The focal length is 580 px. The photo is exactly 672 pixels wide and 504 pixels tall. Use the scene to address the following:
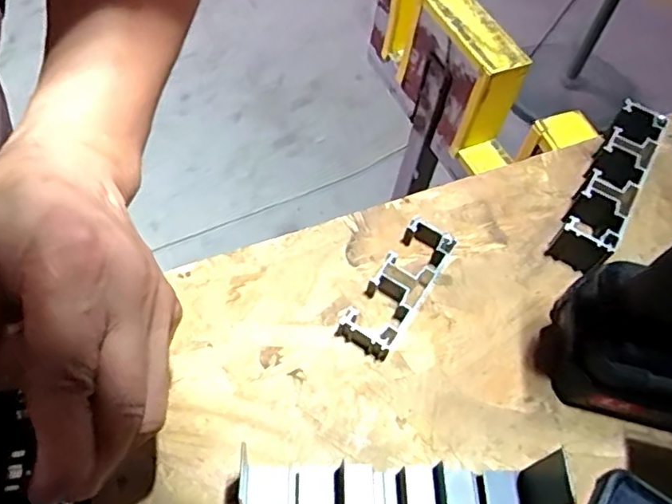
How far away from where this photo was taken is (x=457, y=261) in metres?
0.376

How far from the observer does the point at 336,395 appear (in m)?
0.319

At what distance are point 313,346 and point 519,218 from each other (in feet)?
0.546

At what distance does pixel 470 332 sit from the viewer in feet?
1.145

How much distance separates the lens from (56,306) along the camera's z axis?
0.629 ft

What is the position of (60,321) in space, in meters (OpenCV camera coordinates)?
(-0.093, 0.024, 0.193)

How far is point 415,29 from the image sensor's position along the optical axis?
1.924 feet

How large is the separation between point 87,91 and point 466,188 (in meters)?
0.253

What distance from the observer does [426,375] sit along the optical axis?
0.331 meters

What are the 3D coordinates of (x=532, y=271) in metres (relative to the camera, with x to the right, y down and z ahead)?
(0.125, 0.012, 0.377)

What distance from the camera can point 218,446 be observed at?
29.8cm

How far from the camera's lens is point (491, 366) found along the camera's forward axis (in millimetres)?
338

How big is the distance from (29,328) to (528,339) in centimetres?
27.1

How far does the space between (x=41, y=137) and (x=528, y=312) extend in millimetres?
283

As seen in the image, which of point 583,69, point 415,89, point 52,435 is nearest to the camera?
point 52,435

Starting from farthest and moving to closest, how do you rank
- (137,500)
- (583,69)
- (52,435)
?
1. (583,69)
2. (137,500)
3. (52,435)

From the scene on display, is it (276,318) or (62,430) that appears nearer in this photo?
(62,430)

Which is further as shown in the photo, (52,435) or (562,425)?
(562,425)

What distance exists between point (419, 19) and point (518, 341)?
35.8 centimetres

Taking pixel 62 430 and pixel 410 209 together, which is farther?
pixel 410 209

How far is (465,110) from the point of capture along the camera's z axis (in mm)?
552

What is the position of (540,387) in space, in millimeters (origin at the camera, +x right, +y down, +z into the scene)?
(115, 76, 334)

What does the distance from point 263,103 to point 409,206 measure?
1.541m
